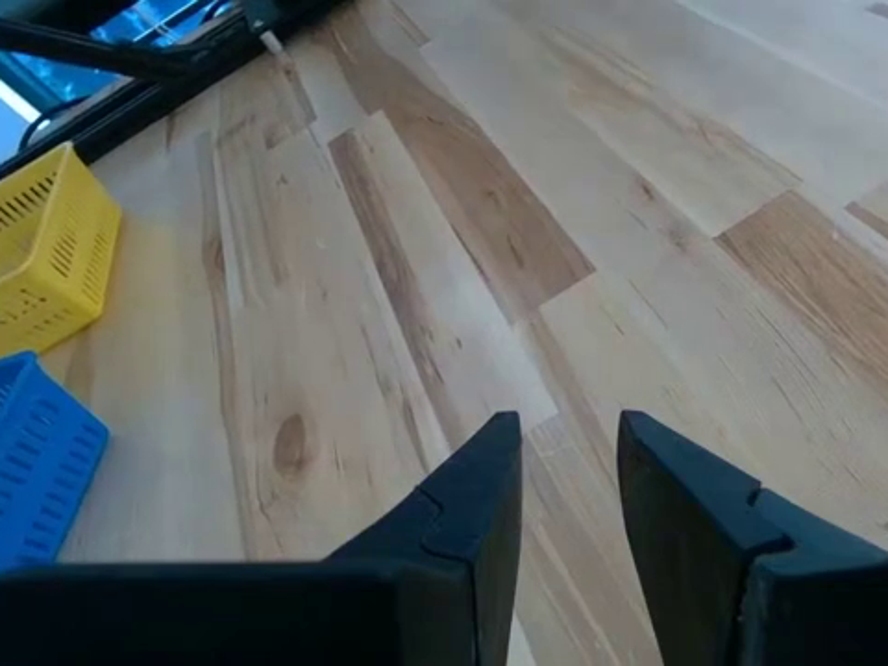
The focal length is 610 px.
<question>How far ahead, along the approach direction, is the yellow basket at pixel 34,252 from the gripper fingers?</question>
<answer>244 mm</answer>
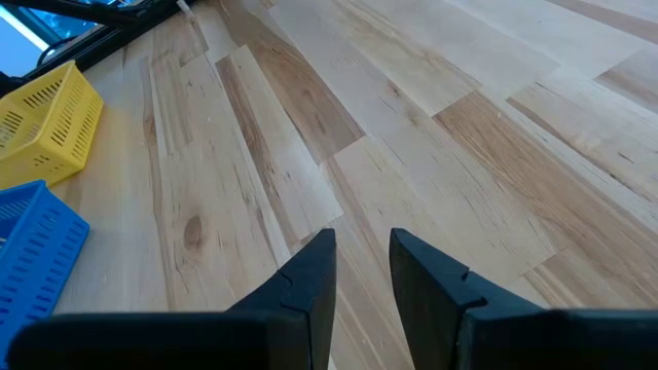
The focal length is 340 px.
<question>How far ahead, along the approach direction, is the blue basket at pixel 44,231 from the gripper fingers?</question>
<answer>138 mm</answer>
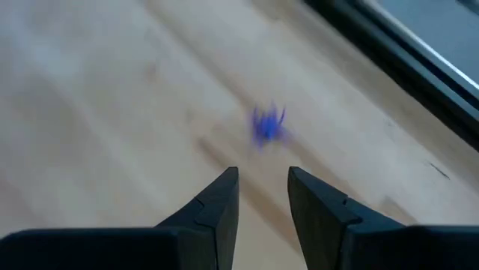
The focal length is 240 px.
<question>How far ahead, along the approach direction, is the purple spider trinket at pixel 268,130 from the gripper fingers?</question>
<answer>68 mm</answer>
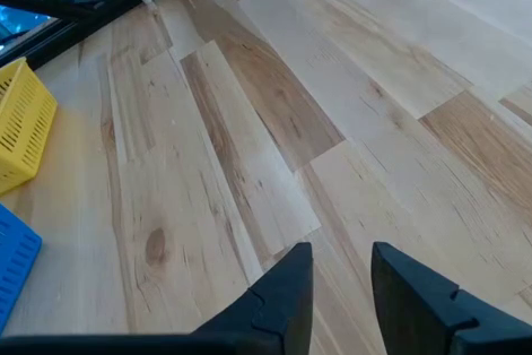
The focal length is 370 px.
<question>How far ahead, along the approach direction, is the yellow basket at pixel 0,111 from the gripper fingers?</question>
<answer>261 mm</answer>
